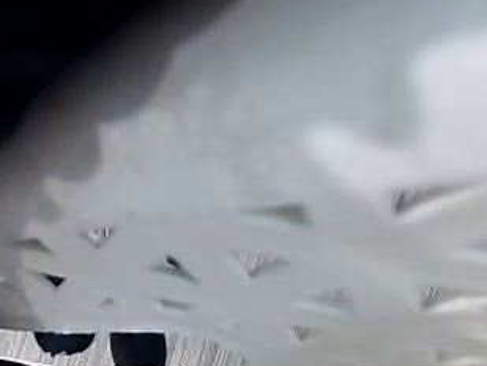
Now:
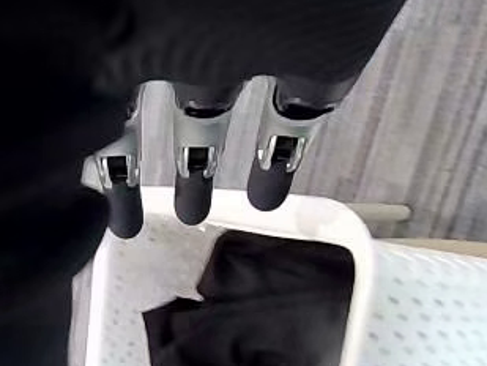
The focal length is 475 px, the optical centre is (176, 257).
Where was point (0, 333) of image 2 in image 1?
on the gripper
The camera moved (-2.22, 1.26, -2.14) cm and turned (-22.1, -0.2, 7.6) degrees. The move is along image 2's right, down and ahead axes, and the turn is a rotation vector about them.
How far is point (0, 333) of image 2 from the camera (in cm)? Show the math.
Match in image 1: it moves with the camera, so can't triangulate
Depth ≈ 6.0 cm
